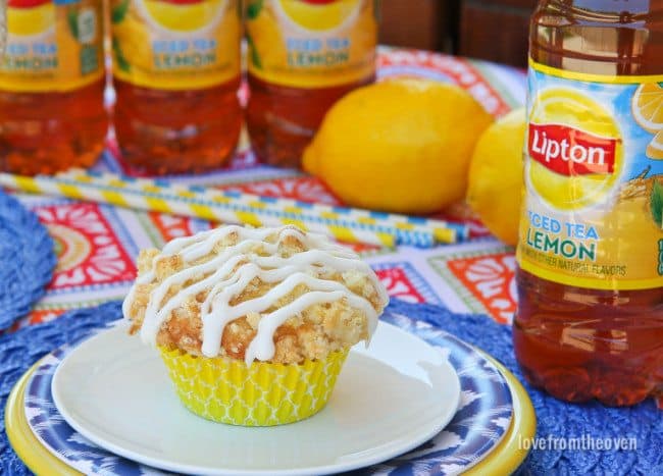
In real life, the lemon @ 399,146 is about 9.5 centimeters long.
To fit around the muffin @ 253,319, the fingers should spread 8.6 centimeters.
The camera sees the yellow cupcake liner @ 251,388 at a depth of 62.1 centimeters.
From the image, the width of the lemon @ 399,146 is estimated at 6.6 centimeters.
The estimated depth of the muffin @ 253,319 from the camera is 60.7 centimeters.
